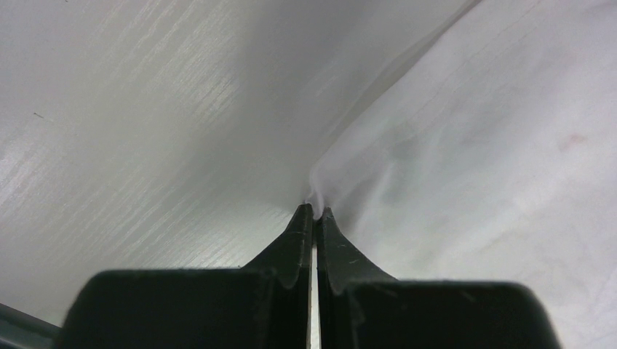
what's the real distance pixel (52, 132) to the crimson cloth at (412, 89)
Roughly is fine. no crimson cloth in this image
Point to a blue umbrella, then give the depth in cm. no blue umbrella in this image
